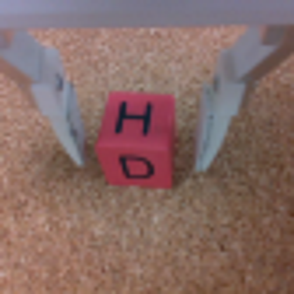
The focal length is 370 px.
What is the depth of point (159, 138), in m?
0.165
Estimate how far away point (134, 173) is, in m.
0.183
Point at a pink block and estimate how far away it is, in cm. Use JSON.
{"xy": [134, 145], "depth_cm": 16.4}
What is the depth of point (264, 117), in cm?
21.7
